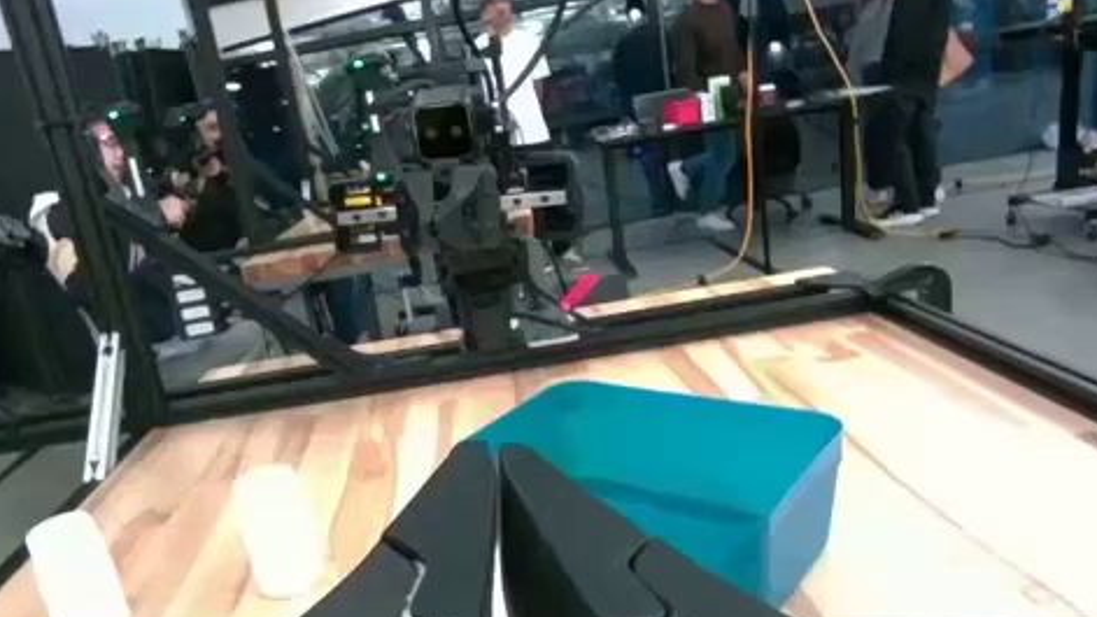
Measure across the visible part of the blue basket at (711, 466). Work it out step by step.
True size: about 18.0 cm
Edge pixels: (571, 382), (828, 526)
Size in pixels = sqrt((828 - 571)^2 + (526 - 382)^2) = 295 px
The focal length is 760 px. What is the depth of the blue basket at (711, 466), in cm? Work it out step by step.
Depth = focal length * true size / size in pixels = 760 * 18.0 / 295 = 46.4 cm
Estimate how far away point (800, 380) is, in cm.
60.9
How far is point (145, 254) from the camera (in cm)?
78.5
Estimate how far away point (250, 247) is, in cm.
192.9
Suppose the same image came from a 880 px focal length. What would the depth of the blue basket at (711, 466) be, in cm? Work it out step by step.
Depth = focal length * true size / size in pixels = 880 * 18.0 / 295 = 53.7 cm
